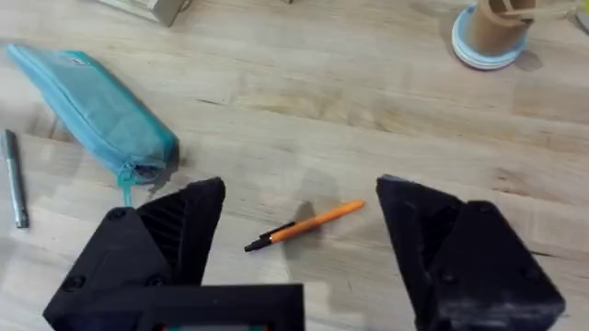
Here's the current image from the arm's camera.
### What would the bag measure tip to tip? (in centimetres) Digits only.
20.7

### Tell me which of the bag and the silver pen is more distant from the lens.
silver pen

